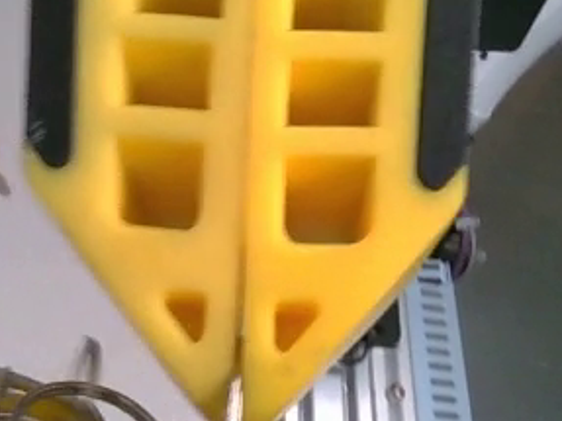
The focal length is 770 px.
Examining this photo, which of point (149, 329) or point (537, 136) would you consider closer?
point (149, 329)

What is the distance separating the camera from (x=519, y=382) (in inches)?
21.24

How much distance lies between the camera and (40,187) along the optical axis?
0.280 ft

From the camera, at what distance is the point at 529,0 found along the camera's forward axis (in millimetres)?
136

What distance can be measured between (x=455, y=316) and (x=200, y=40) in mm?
492

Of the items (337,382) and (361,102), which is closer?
(361,102)

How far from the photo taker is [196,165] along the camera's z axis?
8.8cm

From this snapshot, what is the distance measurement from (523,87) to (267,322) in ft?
2.204

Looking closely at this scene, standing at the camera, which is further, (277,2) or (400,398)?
(400,398)

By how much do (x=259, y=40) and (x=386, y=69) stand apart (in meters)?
0.014

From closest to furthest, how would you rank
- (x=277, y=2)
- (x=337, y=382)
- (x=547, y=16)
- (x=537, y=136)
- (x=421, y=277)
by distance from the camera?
(x=277, y=2), (x=547, y=16), (x=337, y=382), (x=421, y=277), (x=537, y=136)

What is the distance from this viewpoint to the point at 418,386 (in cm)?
51.2

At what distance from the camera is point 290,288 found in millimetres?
86

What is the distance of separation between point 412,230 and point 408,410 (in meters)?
0.440

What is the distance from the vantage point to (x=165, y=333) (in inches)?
3.37

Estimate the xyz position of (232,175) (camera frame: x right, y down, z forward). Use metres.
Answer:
(-0.005, -0.004, 0.085)

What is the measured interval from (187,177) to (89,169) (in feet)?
0.037

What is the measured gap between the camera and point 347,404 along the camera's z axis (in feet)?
1.612

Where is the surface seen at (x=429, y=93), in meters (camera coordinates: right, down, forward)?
(0.016, -0.013, 0.085)

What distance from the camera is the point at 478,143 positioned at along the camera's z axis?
2.138 feet

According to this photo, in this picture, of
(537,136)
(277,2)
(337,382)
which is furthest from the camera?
(537,136)

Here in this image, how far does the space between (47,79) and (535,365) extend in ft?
1.721

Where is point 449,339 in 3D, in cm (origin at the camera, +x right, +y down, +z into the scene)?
(11.6, 8.9, 54.0)
